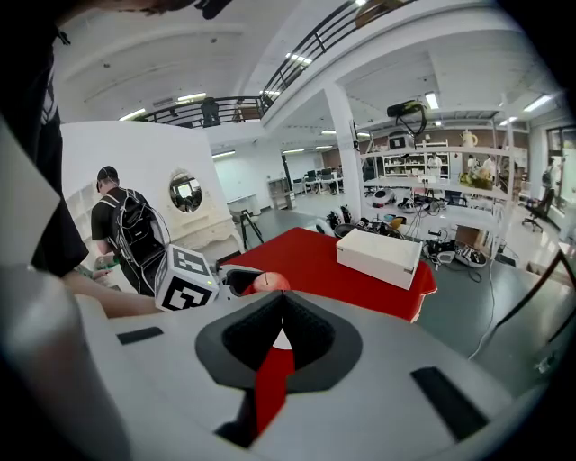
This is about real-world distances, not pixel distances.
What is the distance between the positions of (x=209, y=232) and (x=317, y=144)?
602.9 cm

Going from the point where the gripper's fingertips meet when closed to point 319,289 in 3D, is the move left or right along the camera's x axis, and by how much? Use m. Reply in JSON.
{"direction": "right", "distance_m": 0.109}

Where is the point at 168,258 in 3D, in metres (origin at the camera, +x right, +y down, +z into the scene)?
(-0.147, 0.041, 0.138)

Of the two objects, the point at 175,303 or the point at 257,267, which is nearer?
the point at 175,303

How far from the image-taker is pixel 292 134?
14.269ft

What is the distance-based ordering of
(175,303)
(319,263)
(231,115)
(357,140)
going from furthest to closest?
(231,115)
(357,140)
(319,263)
(175,303)

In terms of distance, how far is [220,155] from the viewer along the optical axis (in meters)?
3.907

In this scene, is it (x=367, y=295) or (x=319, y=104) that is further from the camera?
(x=319, y=104)

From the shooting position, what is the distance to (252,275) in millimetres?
275

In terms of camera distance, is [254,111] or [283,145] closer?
[254,111]

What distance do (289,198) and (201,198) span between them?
3.825 m

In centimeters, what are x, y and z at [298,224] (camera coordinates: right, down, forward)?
(28.5, -4.3, 311.9)

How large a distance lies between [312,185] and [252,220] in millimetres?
4776

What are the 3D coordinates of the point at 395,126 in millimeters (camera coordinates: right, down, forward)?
(1715, -1566, 1493)

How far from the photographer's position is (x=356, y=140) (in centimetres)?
167.1

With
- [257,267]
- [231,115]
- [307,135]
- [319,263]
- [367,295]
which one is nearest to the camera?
[367,295]

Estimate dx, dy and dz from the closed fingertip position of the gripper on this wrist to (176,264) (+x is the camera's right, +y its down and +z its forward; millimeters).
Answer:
(-127, -6, 32)

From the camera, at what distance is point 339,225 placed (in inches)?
76.52

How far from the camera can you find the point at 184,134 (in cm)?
150.9

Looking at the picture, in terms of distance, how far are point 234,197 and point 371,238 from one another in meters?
4.764

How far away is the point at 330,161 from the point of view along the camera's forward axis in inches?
243.31

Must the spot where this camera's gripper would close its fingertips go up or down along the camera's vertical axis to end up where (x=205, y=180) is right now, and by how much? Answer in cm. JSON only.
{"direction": "up", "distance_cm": 74.0}

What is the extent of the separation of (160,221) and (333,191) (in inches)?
253.22

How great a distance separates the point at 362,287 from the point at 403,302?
11.7 centimetres

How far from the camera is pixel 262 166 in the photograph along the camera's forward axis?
4807 mm

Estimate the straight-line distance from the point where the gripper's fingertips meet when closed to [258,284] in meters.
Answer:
0.155

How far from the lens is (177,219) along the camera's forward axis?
164.8 centimetres
